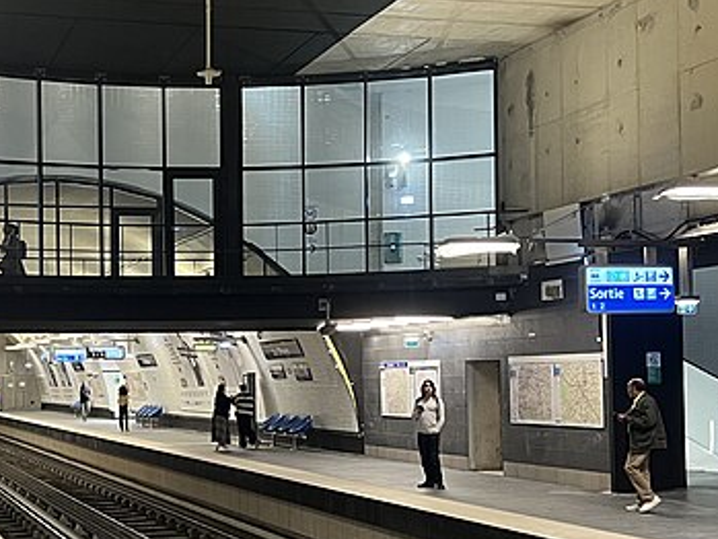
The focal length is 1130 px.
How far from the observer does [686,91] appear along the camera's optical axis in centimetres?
1601

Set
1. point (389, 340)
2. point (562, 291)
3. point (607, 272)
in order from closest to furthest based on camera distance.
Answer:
point (607, 272)
point (562, 291)
point (389, 340)

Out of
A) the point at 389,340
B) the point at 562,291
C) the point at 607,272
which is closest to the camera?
the point at 607,272

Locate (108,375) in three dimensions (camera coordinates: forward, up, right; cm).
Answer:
(4036, -387, -916)

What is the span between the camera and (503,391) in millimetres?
19216

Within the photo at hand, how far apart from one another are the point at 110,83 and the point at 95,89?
0.29 meters

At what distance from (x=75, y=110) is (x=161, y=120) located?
156 centimetres

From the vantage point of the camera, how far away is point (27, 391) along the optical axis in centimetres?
5732

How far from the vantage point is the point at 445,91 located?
68.2ft

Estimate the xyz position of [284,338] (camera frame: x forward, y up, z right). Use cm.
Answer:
(2426, -148, -160)

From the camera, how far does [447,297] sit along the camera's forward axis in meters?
19.1

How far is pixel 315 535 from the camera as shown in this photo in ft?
48.7

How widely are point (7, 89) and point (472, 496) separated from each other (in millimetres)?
10574

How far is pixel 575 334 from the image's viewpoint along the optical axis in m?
17.5

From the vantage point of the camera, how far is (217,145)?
20341 millimetres

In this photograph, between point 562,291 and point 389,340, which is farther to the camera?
point 389,340

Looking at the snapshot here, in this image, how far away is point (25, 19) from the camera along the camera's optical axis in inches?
647

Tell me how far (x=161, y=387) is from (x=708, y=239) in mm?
22479

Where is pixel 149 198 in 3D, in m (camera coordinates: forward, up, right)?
(19.79, 1.27, -3.72)

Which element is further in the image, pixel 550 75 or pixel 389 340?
pixel 389 340

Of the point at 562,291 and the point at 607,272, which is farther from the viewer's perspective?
the point at 562,291

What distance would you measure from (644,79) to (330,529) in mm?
7748

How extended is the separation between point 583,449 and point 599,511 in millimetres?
3444
